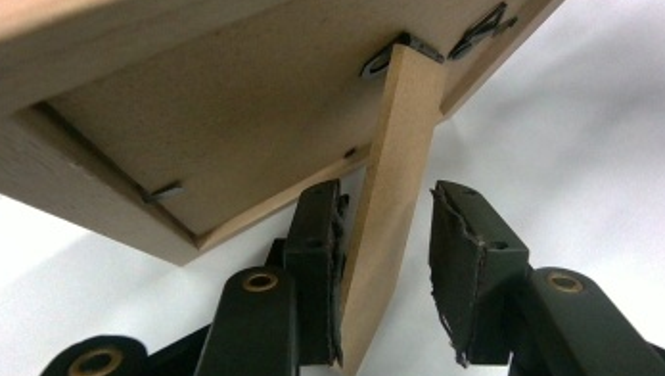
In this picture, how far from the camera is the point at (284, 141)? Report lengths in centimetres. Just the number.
10.8
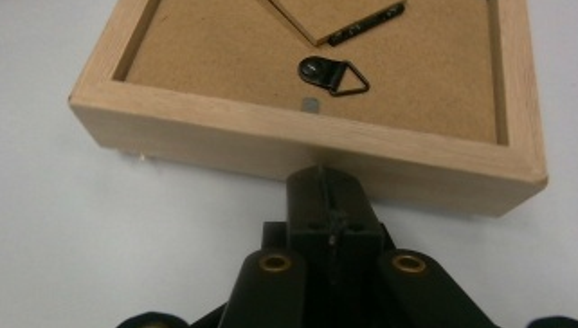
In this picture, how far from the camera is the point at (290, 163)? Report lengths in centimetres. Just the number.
11.8
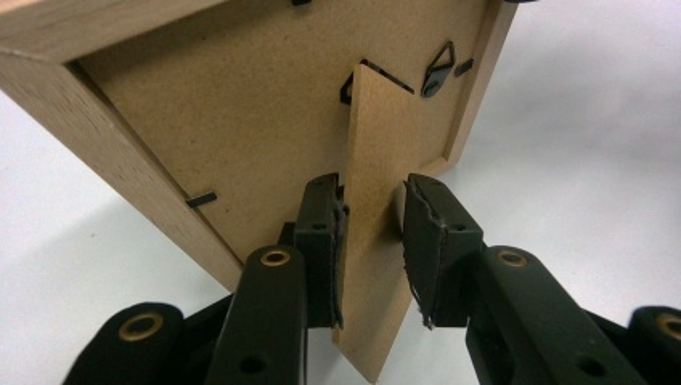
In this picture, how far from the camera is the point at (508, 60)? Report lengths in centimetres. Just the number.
21.1
